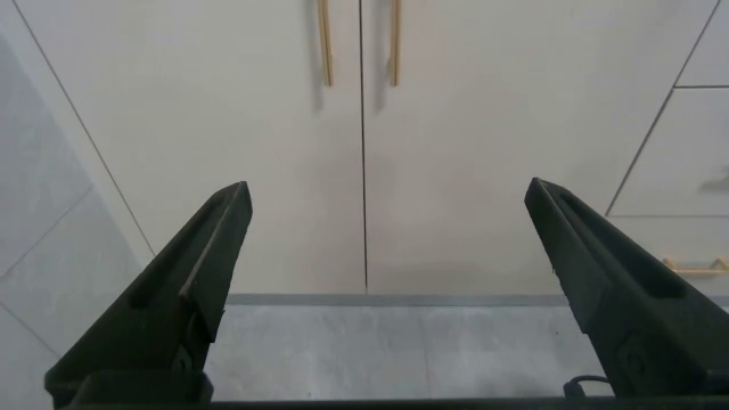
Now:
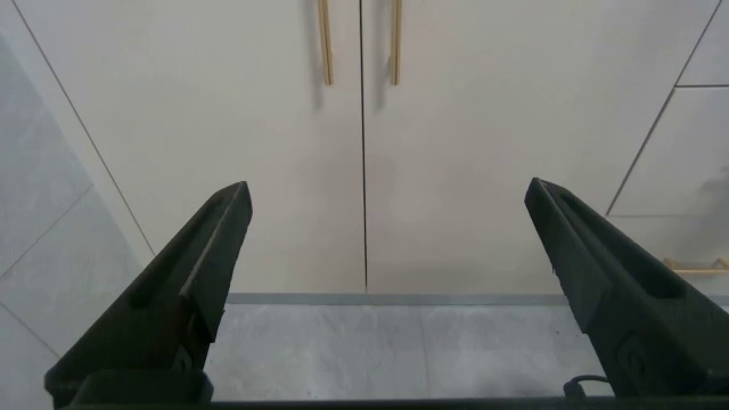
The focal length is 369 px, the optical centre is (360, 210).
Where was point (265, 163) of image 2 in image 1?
[266, 164]
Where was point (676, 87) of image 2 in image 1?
[674, 87]
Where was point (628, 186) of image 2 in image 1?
[627, 186]
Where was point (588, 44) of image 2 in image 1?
[587, 46]
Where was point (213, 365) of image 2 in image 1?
[213, 365]
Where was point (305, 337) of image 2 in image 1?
[305, 338]
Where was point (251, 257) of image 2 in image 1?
[251, 258]
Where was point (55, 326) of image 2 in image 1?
[55, 327]
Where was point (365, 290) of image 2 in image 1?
[365, 291]
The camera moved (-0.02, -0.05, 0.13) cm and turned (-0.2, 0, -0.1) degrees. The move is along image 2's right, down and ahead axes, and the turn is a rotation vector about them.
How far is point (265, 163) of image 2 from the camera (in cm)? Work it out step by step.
In image 1: (266, 164)
Lens distortion: small
With the camera's turn undone = (266, 164) rotated by (0.2, 0, 0.1) degrees = (266, 163)
Shift in x = 266 - 265 = 1 px, too small to triangulate
Estimated depth ≈ 54.6 cm
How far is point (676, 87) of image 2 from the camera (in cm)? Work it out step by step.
In image 1: (674, 87)
Lens distortion: too large to triangulate
Estimated depth ≈ 47.0 cm
